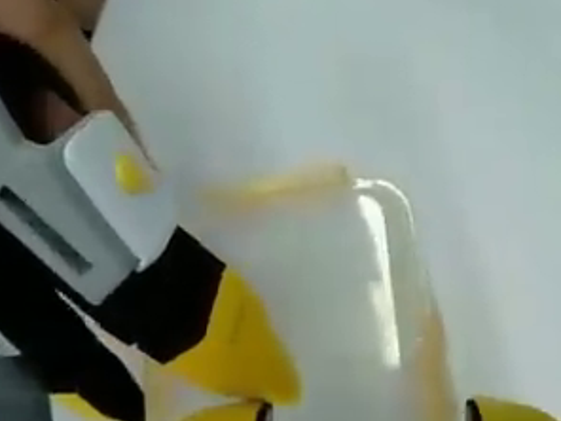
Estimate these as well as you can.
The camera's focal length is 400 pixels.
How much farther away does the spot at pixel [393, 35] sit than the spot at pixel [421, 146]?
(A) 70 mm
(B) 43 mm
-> B
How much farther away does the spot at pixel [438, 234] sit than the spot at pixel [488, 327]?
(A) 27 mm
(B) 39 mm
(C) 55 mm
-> A
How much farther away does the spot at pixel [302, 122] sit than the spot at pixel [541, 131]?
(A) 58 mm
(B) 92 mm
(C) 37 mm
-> A
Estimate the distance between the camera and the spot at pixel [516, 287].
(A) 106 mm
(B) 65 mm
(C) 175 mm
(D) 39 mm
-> C
